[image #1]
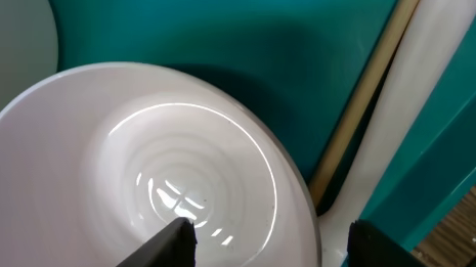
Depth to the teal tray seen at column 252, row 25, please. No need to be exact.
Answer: Looking through the camera, the teal tray seen at column 252, row 25 is about 138 mm away.
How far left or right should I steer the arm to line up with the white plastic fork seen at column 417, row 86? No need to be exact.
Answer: Centering the tool tip on the white plastic fork seen at column 417, row 86 calls for a sideways translation of 55 mm to the right.
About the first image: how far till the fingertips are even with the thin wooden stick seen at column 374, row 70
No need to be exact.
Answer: The forward offset of the thin wooden stick seen at column 374, row 70 from the gripper's fingertips along the gripper's pointing direction is 55 mm.
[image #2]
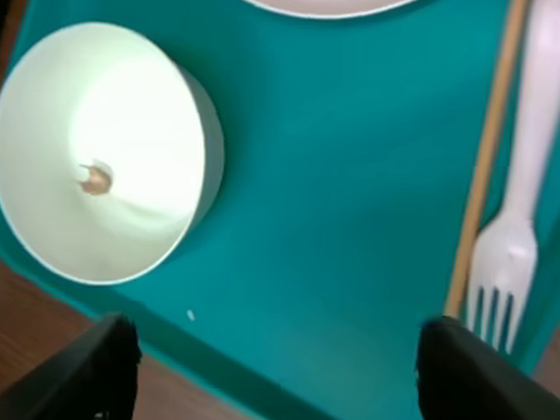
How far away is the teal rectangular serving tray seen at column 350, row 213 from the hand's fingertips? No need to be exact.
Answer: The straight-line distance between the gripper tips and the teal rectangular serving tray seen at column 350, row 213 is 164 mm.
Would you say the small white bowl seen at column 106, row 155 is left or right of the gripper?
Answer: In the photo, the small white bowl seen at column 106, row 155 is found to the left of the gripper.
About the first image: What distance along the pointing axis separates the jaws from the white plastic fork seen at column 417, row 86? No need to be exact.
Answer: The gripper's remaining advance to be level with the white plastic fork seen at column 417, row 86 is 47 mm.
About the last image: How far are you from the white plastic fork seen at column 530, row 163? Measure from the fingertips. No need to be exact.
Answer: The white plastic fork seen at column 530, row 163 sits 164 mm from the gripper's fingertips.
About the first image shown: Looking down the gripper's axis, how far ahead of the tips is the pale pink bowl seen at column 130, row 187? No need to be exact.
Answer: Depth-wise, along the approach, the pale pink bowl seen at column 130, row 187 lies in front of the fingers by 50 mm.
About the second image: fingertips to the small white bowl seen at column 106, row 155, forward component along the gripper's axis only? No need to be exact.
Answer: Along the tool axis, the small white bowl seen at column 106, row 155 sits beyond the tool tip by 195 mm.
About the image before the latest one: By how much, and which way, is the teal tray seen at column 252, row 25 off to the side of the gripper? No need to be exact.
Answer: Compared with the fingertips, the teal tray seen at column 252, row 25 sits off to the side by 8 mm to the left.
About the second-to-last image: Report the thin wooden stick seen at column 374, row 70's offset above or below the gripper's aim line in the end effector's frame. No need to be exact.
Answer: In the tool frame, the up-or-down offset from the tool line to the thin wooden stick seen at column 374, row 70 is 33 mm up.
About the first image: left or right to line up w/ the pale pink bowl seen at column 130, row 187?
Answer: Relative to the gripper, the pale pink bowl seen at column 130, row 187 is on the left.
